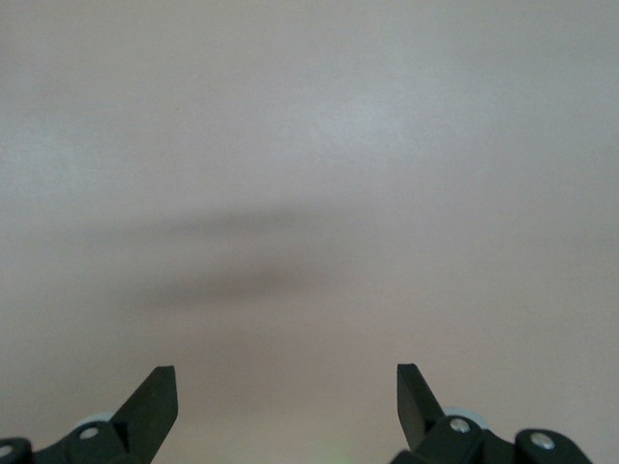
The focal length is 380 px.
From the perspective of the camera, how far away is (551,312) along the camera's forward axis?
0.612 metres

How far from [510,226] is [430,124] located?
20.5 cm

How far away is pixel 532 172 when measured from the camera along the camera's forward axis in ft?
1.858

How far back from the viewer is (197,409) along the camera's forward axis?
2.086ft

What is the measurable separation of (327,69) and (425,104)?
15.2 centimetres

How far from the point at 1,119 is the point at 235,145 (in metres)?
0.346

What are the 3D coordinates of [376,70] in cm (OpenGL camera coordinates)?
(9.3, 23.6, -53.7)

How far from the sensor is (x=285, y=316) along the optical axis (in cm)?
61.2

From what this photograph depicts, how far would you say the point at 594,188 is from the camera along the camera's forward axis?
571mm

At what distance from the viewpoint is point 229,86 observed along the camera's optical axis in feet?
1.772

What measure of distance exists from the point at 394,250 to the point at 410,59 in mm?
283

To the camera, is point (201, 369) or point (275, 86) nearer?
point (275, 86)

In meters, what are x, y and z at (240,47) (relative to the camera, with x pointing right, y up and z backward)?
(-0.102, 0.264, -0.529)

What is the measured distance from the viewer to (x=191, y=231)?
58.5cm

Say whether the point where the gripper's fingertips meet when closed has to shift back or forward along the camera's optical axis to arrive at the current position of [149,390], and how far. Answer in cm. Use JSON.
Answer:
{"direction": "back", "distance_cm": 3.5}

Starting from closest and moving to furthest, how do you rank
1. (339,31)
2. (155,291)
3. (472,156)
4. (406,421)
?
(406,421)
(339,31)
(472,156)
(155,291)

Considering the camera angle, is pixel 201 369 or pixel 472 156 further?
pixel 201 369

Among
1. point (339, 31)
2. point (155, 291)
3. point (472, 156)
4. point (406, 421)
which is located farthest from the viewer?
point (155, 291)

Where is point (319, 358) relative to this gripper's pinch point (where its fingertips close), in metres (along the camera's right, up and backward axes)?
(0.024, -0.149, -0.461)

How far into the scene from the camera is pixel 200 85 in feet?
1.770

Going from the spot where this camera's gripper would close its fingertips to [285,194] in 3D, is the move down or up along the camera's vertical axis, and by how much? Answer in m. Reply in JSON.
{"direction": "up", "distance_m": 0.119}

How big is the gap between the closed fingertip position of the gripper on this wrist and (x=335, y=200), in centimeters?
42.9

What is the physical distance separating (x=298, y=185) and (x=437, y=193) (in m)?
0.214

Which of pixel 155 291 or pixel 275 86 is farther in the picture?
pixel 155 291

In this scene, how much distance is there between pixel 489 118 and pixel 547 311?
13.03 inches

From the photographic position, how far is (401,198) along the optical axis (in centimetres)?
57.4

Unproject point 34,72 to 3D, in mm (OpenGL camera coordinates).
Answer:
(-401, 232, -535)
